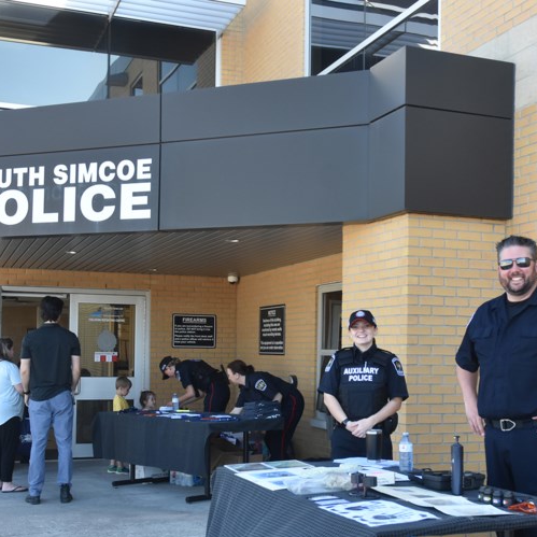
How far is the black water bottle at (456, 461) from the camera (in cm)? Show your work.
Edge pixels: (456, 435), (457, 495)
Actual span ≈ 28.3 cm
Span in the image = sqrt((457 - 456)^2 + (495 - 435)^2) = 60 px
Focal length ≈ 770 px
Depth = focal length * actual span / span in the image = 770 * 28.3 / 60 = 363.2 cm
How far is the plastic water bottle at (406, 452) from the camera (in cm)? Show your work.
Edge pixels: (406, 432), (406, 473)
Actual span ≈ 23.2 cm
Span in the image = 473 - 432 = 41 px
Depth = focal length * actual span / span in the image = 770 * 23.2 / 41 = 435.7 cm
